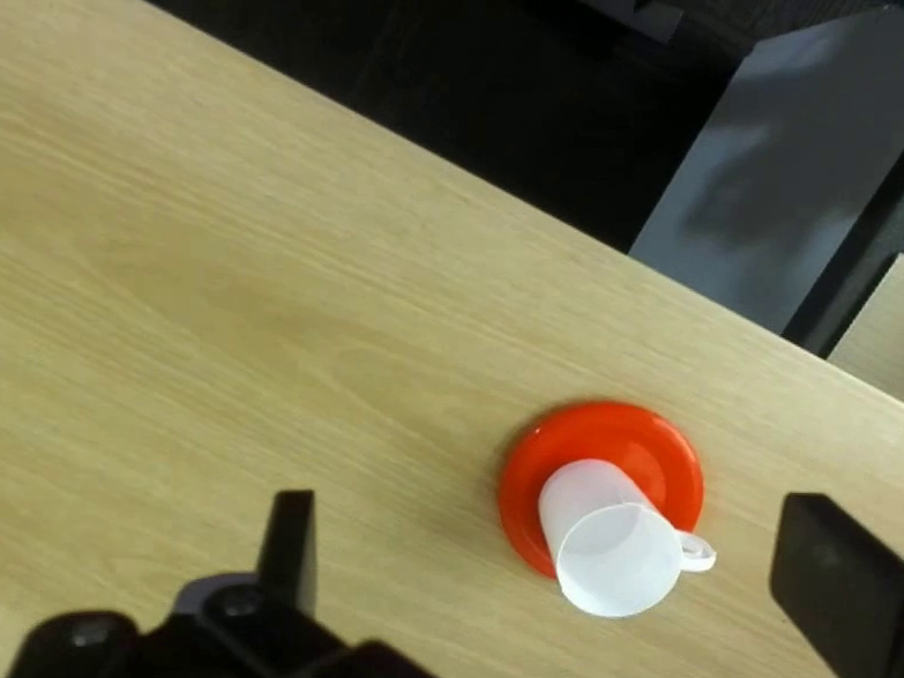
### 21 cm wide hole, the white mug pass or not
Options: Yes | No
Yes

